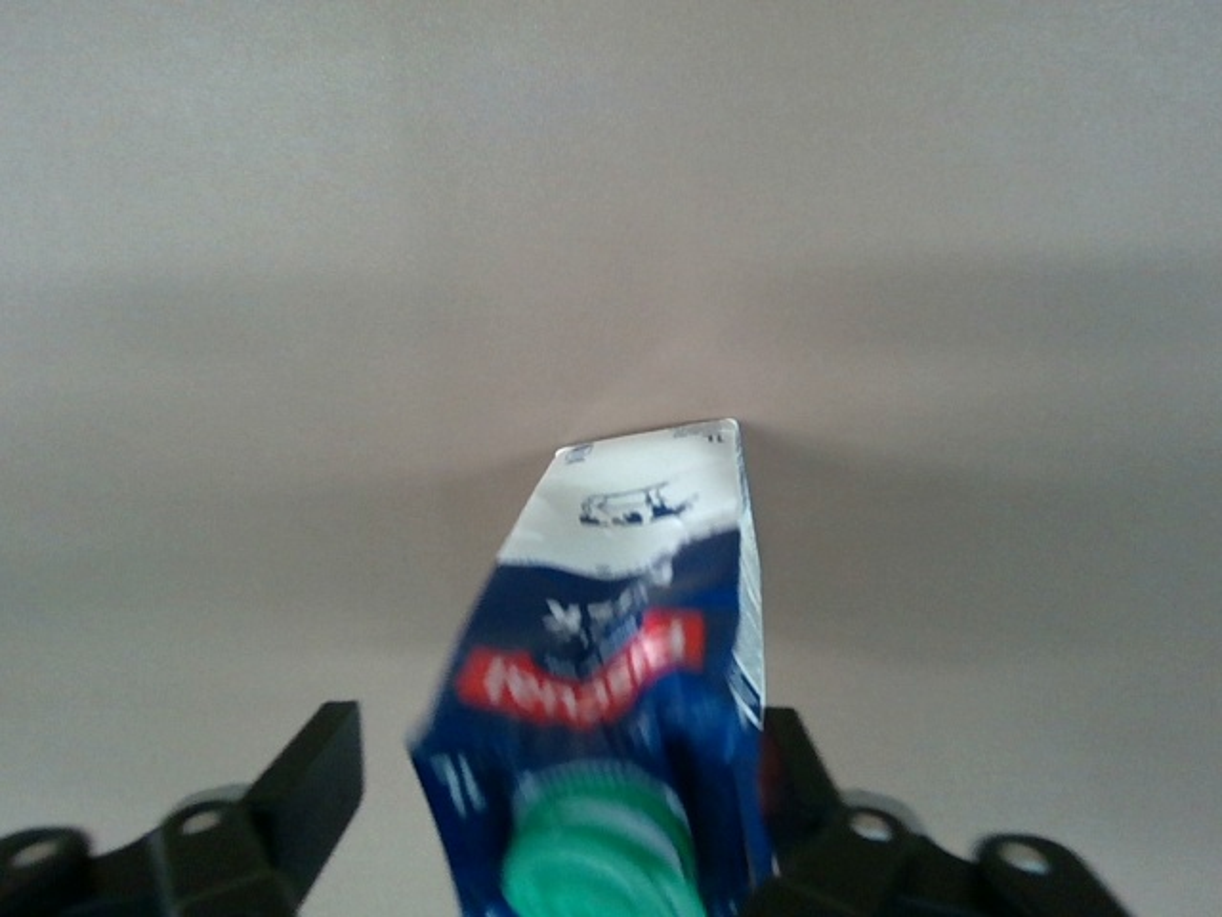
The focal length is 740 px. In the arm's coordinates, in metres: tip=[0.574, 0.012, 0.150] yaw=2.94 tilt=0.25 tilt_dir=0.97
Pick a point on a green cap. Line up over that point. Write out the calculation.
Green cap: at (600, 849)
Going straight down, the gripper lands at: (567, 730)
Error right in the image ≈ 0.011 m
Error up in the image ≈ 0.002 m
Image right, in the arm's axes = (cos(yaw), sin(yaw)) = (cos(2.94), sin(2.94)) = (-0.980, 0.200)
Image up, in the arm's axes = (-sin(yaw), cos(yaw)) = (-0.200, -0.980)
Move = error right × image right + error up × image up = 0.011 × (-0.980, 0.200) + 0.002 × (-0.200, -0.980) = (-0.011, 0.000) m
New position = tip + move = (0.574, 0.012) + (-0.011, 0.000) = (0.563, 0.012) m
Distance to move = √((-0.011)² + 0.000²) = 0.011 m
Lined up before moving (within 0.02 m)? 0.011 < 0.02, so yes
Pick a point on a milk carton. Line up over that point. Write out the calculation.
Milk carton: at (621, 667)
Going straight down, the gripper lands at: (567, 730)
Error right in the image ≈ 0.012 m
Error up in the image ≈ 0.014 m
Image right, in the arm's axes = (cos(yaw), sin(yaw)) = (cos(2.94), sin(2.94)) = (-0.980, 0.200)
Image up, in the arm's axes = (-sin(yaw), cos(yaw)) = (-0.200, -0.980)
Move = error right × image right + error up × image up = 0.012 × (-0.980, 0.200) + 0.014 × (-0.200, -0.980) = (-0.015, -0.011) m
New position = tip + move = (0.574, 0.012) + (-0.015, -0.011) = (0.559, 0.001) m
Distance to move = √((-0.015)² + (-0.011)²) = 0.019 m
Lined up before moving (within 0.02 m)? 0.019 < 0.02, so yes
